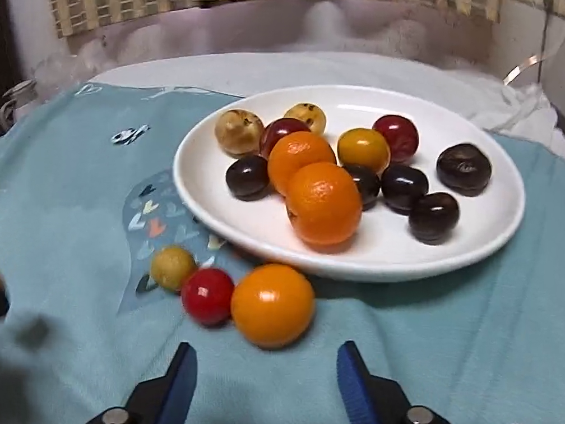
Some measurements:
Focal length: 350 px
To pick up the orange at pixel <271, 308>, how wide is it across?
3.9 cm

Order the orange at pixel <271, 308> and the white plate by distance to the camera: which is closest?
the orange

